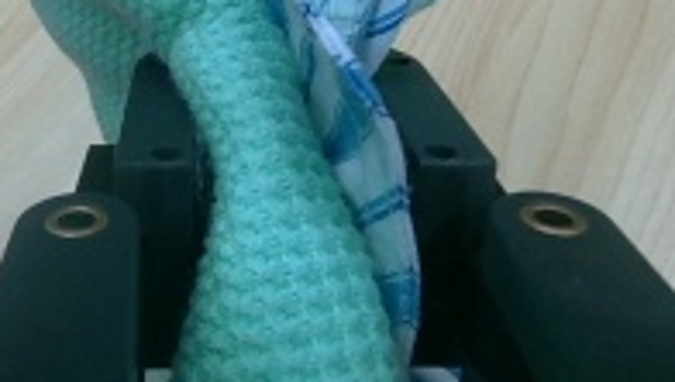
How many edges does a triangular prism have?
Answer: Nine edges
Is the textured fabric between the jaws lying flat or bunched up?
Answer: Bunched up
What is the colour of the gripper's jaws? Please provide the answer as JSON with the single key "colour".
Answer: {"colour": "black"}
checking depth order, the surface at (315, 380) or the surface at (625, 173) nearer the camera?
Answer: surface at (315, 380)
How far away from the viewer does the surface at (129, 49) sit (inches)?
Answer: 4.1
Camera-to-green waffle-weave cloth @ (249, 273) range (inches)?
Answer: 3.1
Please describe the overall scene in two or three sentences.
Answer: A black gripper is seen from close range with fabric gathered between its jaws. One piece of fabric is green with a waffle-like texture, and beside it is a thinner white and blue patterned piece. A pale surface with a wood-like grain is visible behind them.
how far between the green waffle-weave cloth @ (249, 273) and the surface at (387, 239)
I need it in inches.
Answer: 0.6
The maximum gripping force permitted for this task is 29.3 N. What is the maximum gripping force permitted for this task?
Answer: The maximum permitted gripping force is 29.3 N.
